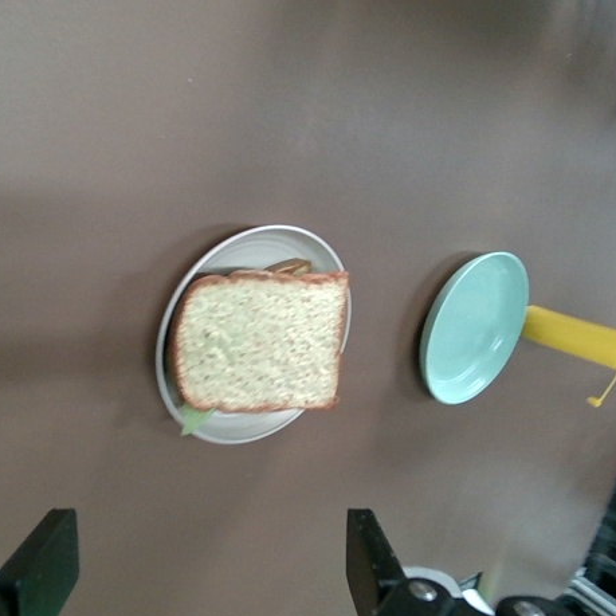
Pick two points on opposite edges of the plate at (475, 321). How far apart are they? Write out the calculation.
Physical size ≈ 19.6 cm
Edges: (440, 401), (507, 253)
Apparent size = √((507 - 440)² + (401 - 253)²) = 162 px
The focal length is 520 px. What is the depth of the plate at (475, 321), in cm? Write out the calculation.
Depth = focal length · physical size / apparent size = 520 · 19.6 / 162 = 62.9 cm
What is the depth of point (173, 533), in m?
0.50
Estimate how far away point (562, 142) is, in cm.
65.5
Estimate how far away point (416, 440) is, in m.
0.69
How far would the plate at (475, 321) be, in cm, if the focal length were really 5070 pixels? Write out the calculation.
Depth = focal length · physical size / apparent size = 5070 · 19.6 / 162 = 613.4 cm
